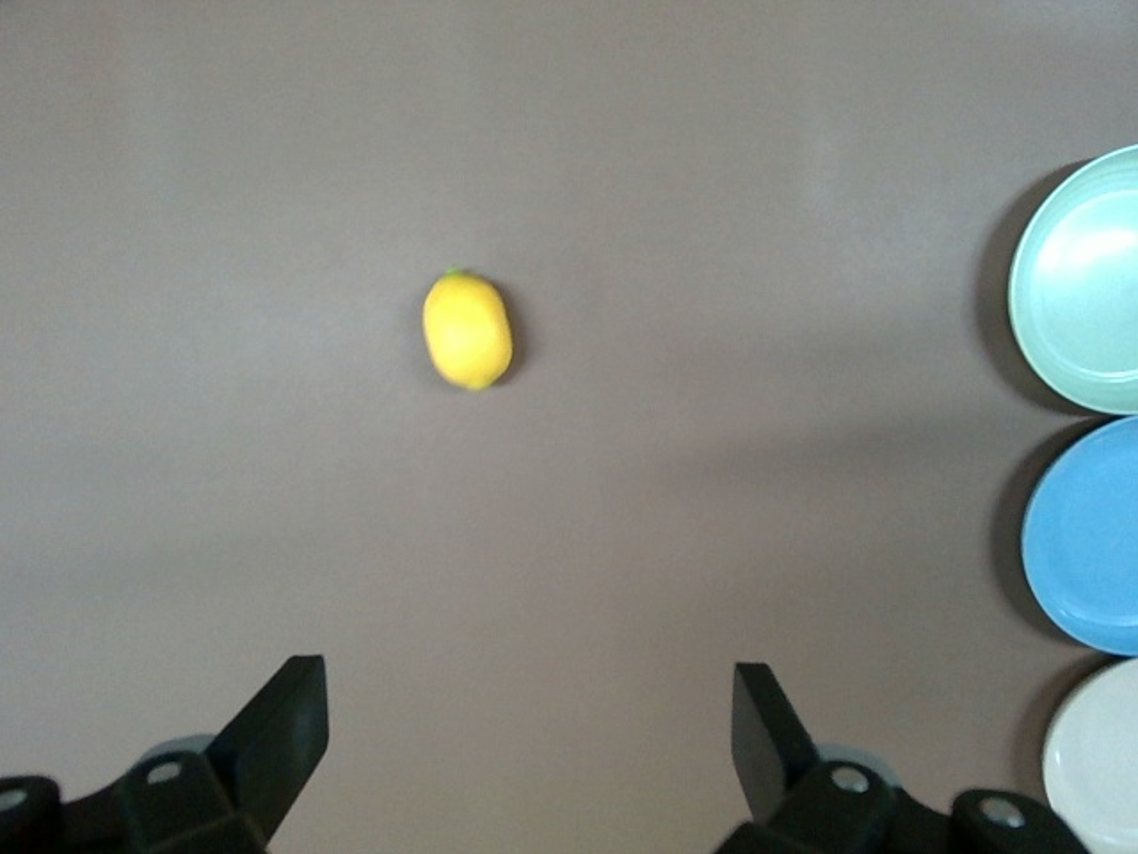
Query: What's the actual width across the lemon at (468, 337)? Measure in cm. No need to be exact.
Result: 6 cm
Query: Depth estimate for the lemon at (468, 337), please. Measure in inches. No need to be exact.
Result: 20 in
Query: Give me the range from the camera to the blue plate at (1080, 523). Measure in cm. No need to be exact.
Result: 55 cm
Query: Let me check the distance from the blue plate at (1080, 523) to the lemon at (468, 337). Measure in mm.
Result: 510 mm
